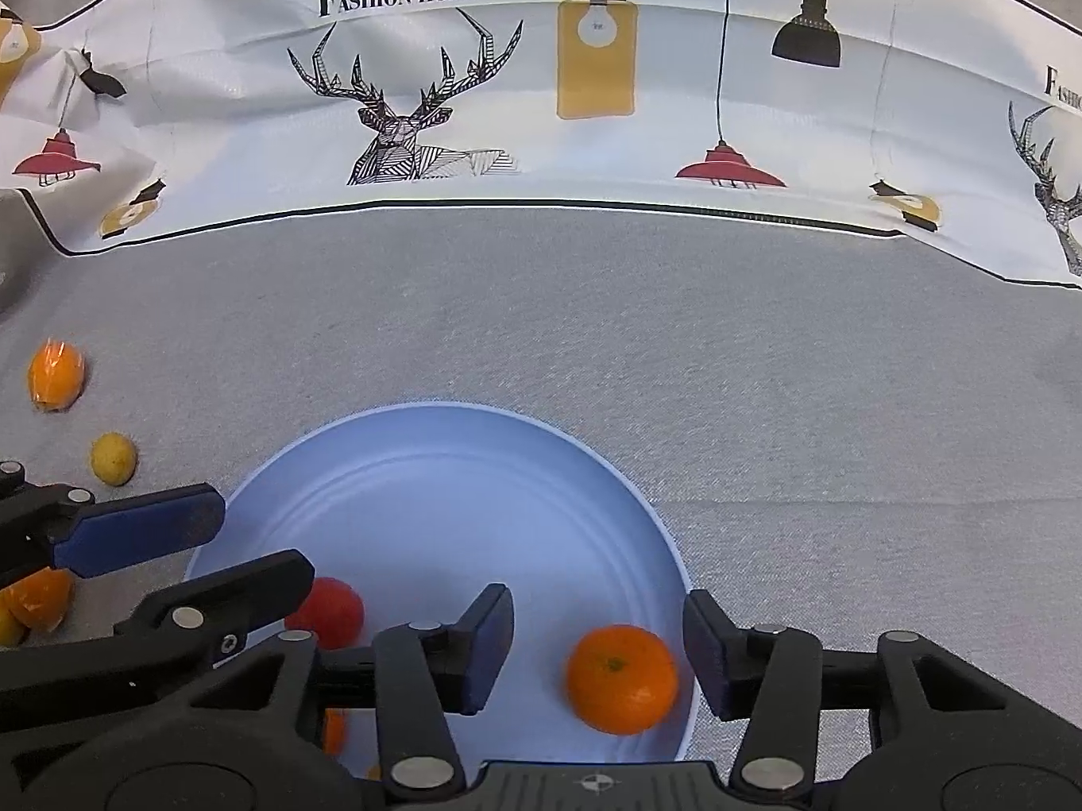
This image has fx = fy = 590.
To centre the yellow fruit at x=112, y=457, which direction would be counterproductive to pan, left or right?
right
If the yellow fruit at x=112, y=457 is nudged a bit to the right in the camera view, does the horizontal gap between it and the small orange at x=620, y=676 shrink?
yes
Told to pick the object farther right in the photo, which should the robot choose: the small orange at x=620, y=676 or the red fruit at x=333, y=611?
the small orange
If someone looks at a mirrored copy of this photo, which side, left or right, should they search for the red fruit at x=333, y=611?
right
